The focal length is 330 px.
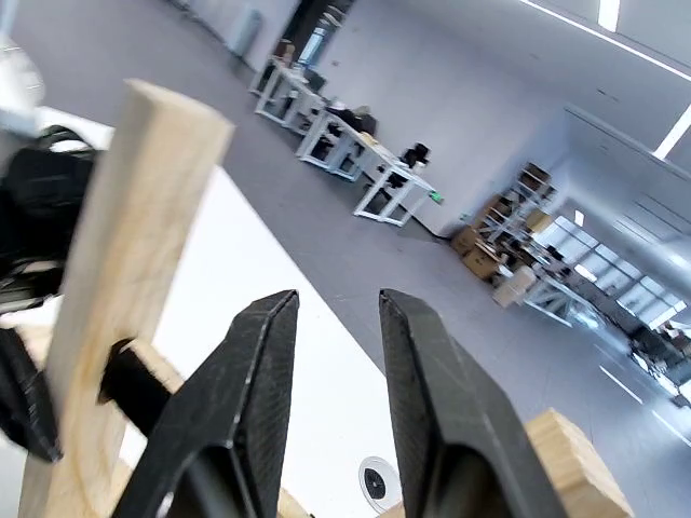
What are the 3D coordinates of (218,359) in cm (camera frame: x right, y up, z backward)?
(-2.5, -1.6, -6.6)

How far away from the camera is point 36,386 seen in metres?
0.124

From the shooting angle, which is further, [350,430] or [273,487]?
[350,430]

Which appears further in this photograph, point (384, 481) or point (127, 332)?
point (384, 481)

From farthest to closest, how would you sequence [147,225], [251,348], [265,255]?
[265,255]
[147,225]
[251,348]

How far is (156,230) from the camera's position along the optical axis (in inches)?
4.53

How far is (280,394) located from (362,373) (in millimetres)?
395

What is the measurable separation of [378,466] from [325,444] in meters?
0.065

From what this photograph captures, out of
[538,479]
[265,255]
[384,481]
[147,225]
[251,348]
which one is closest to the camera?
[538,479]

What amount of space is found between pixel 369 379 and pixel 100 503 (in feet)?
1.095

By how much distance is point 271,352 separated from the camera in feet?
0.234

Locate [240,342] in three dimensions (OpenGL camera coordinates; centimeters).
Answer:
(-2.1, -1.3, -6.9)

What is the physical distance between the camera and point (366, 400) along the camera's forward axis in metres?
0.418

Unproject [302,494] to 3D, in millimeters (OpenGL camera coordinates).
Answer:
(-34, -186, -284)

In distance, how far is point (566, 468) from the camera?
3.44 inches

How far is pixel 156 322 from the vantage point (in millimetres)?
140

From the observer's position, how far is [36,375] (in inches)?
5.02

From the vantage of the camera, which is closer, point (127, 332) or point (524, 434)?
point (524, 434)

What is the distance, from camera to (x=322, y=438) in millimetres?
338

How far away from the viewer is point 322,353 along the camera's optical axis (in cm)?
43.9

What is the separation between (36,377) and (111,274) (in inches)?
2.34

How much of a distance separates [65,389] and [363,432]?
0.313m
